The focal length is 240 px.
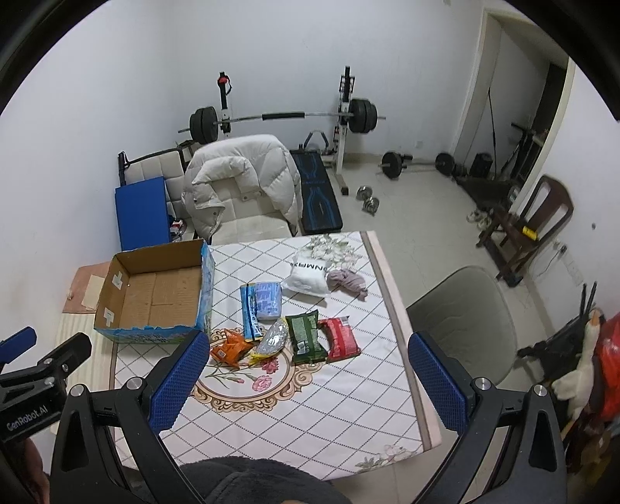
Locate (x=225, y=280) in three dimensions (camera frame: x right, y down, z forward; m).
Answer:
(-0.236, 0.050, 0.650)

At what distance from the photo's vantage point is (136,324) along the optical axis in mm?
540

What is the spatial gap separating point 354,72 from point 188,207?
1.85 m

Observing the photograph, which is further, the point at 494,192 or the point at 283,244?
the point at 494,192

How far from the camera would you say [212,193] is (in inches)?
40.84

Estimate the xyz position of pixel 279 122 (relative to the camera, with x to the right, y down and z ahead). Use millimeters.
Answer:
(-273, -1300, 1922)

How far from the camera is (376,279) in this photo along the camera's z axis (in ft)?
2.18

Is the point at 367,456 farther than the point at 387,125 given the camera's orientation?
No

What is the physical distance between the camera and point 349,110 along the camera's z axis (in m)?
1.67

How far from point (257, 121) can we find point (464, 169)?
245.0cm

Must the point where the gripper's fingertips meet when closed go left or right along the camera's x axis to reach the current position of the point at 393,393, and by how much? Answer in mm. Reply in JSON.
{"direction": "right", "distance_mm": 199}

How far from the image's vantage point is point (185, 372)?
0.289 ft

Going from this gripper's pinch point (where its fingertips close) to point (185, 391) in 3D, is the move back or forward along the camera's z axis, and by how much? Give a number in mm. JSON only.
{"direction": "back", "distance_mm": 45}

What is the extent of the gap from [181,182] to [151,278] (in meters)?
0.68

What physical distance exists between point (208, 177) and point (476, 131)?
117.92 inches

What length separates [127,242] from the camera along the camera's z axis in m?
0.97

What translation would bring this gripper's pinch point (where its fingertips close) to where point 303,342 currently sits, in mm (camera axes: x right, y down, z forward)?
(-12, 141, 385)

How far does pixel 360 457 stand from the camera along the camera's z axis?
38.7 centimetres

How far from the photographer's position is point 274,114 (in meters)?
1.60

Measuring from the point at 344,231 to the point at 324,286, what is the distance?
4.054 feet

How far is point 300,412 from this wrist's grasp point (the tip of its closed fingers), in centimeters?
43.7

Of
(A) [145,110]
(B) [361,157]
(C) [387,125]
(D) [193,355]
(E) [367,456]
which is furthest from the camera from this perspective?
(B) [361,157]

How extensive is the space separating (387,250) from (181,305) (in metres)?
1.45

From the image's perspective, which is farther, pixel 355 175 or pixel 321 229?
pixel 355 175

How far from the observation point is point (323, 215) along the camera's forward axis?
170.9 cm

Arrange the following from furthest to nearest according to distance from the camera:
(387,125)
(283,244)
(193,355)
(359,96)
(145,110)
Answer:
(387,125) > (359,96) > (145,110) > (283,244) > (193,355)

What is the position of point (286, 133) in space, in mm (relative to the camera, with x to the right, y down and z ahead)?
(-207, -1231, 2021)
